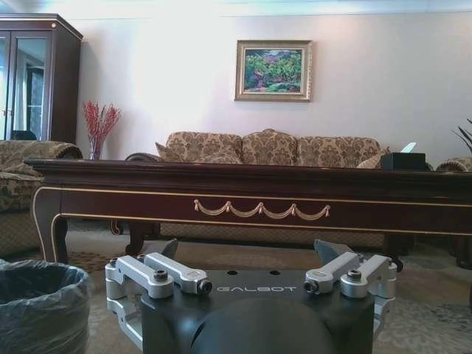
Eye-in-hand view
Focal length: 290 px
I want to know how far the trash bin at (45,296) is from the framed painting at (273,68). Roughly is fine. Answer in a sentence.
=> The direct distance between the trash bin at (45,296) and the framed painting at (273,68) works out to 10 feet.
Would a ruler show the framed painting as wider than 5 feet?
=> nope
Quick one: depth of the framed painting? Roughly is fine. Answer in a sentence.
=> From the look of it, the framed painting is 10 feet from the camera.
